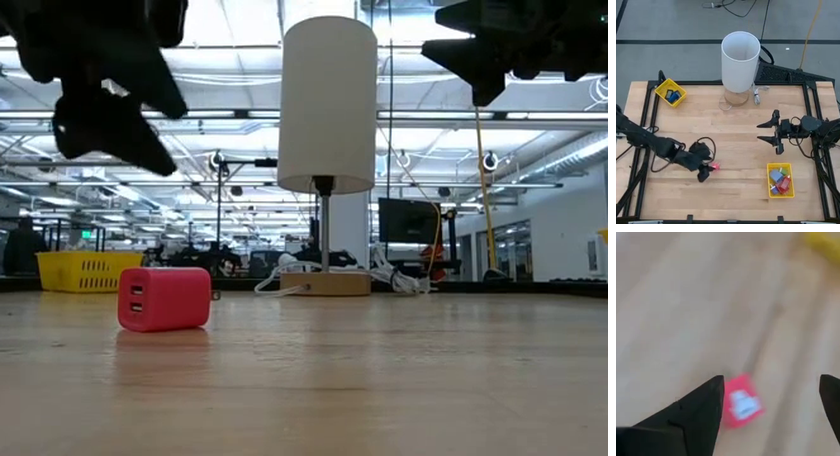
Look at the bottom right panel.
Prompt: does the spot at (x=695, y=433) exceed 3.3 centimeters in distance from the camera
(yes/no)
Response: yes

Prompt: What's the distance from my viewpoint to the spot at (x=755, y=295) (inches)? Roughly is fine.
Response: 10 inches

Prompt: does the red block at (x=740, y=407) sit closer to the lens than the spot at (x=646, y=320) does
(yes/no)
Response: yes

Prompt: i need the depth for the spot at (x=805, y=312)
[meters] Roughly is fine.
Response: 0.27 meters

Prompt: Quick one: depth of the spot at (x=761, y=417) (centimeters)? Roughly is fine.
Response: 21 centimeters

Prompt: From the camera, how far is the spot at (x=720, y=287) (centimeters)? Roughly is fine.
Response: 24 centimeters

